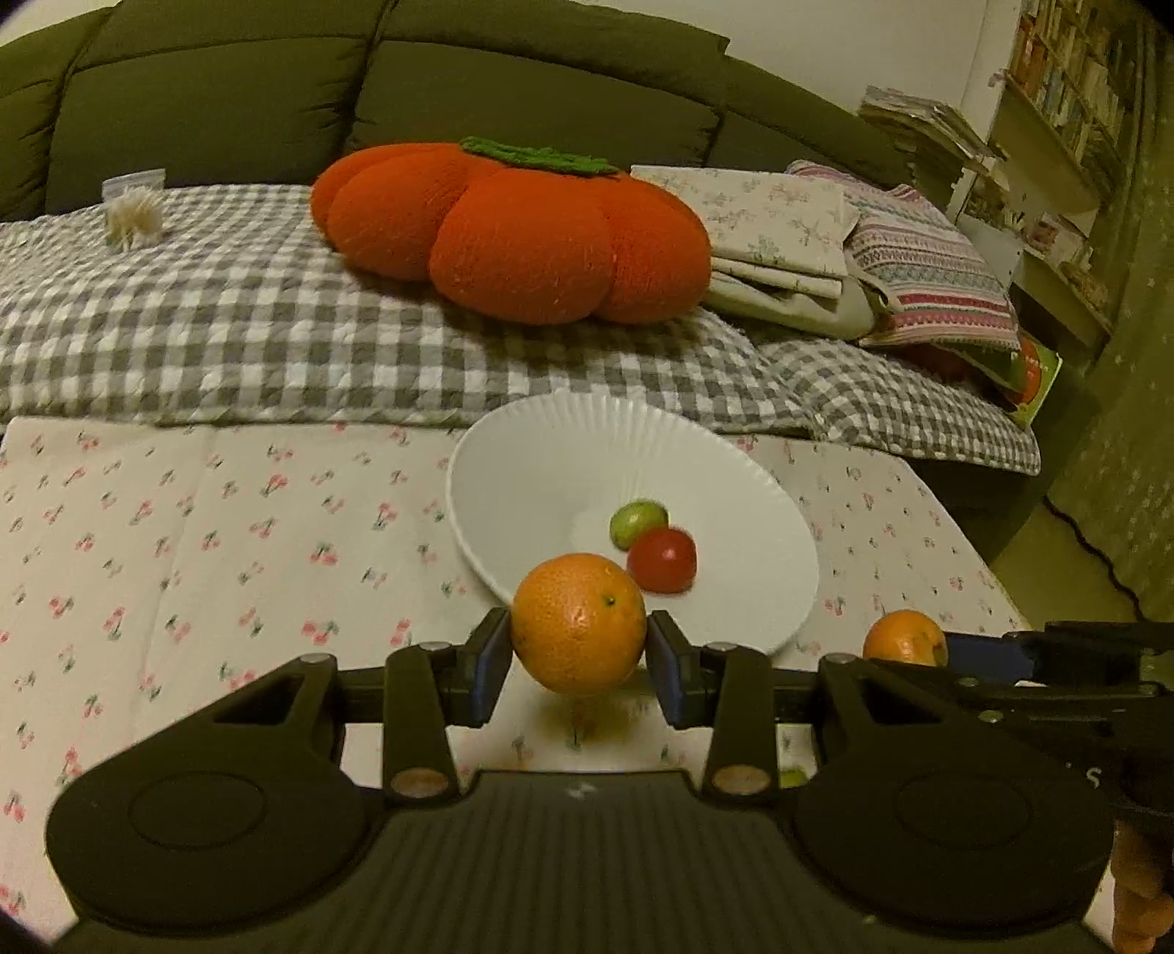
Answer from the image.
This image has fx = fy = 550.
> open gripper how much for the red tomato seen at (662, 558)? Tell me briefly.
Maybe 0.037 metres.
> Which is at a greater distance from the camera, the red tomato seen at (662, 558) or the orange pumpkin cushion seen at (523, 243)? Answer in a sentence.
The orange pumpkin cushion is the farther one.
> the larger orange seen at (577, 617), width
Tell me briefly.
0.036 metres
> Which lies at the greater depth: the larger orange seen at (577, 617) or the cherry-print cloth seen at (169, 568)? Tell me briefly.
The cherry-print cloth, by depth.
> Can you estimate how far the cherry-print cloth seen at (169, 568) is from the white ribbed plate seen at (540, 475)? Tell me briefly.
Around 0.219 metres.
